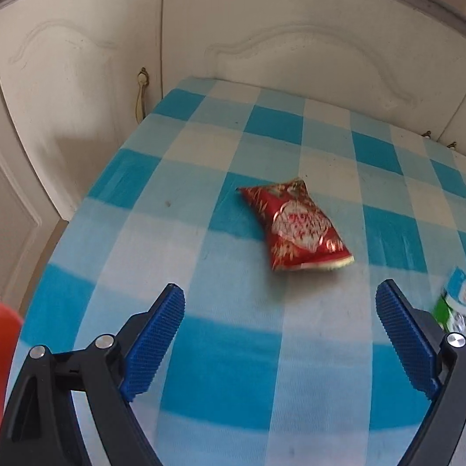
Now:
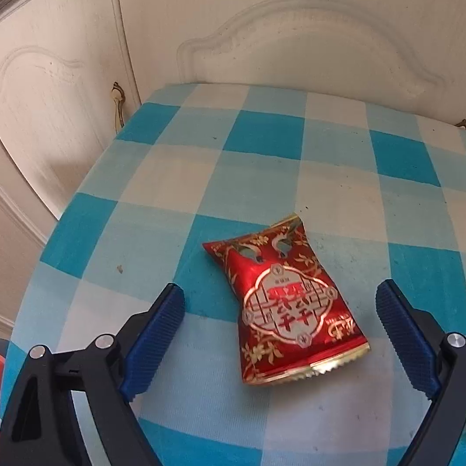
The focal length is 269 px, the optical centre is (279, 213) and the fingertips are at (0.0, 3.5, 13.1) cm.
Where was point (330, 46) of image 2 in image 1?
[328, 64]
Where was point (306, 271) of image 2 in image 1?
[310, 209]
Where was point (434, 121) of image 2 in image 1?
[403, 130]
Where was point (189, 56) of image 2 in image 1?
[215, 56]
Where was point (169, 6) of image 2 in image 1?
[207, 12]
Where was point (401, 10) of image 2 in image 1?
[387, 42]
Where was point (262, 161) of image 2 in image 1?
[273, 143]
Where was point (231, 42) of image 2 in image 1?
[251, 50]
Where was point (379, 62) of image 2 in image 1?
[364, 80]
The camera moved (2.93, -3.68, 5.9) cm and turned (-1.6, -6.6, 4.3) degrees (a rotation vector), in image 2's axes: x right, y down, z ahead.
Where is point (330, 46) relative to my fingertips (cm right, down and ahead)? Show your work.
Same point in image 1: (328, 64)
Lens distortion: too large to triangulate
Estimated depth ≈ 20.8 cm
Right of the camera ≈ 4.7 cm
Down from the camera ≈ -15.2 cm
Offset = (right, down, depth) - fingertips = (4.7, -15.2, 20.8) - (0.0, 3.5, 13.1) = (4.7, -18.7, 7.7) cm
Between the fingers? no
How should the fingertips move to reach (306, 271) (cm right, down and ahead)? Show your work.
Same point in image 1: (310, 209)
Lens distortion: small
Without the rotation = (310, 209) rotated by (1.6, 6.6, -4.3) degrees = (341, 198)
Disparity in y = 198 - 271 = -73 px
Pixels from centre = 198 - 213 = -15 px
Depth = (focal length * move down - pixels from centre * move ahead) / disparity = (269 * (-3.68) - (-15) * 5.9) / (-73) = (-989.92 - (-88.5)) / (-73) = -901.42 / (-73) = 12.3 cm
Right of the camera = (x - centre x) * depth / focal length = (306 - 279) * 12.3 / 269 = 1.2 cm
Down from the camera = (y - centre y) * depth / focal length = (271 - 213) * 12.3 / 269 = 2.7 cm
Offset = (right, down, depth) - fingertips = (1.2, 2.7, 12.3) - (0.0, 3.5, 13.1) = (1.2, -0.8, -0.8) cm
Between the fingers? yes
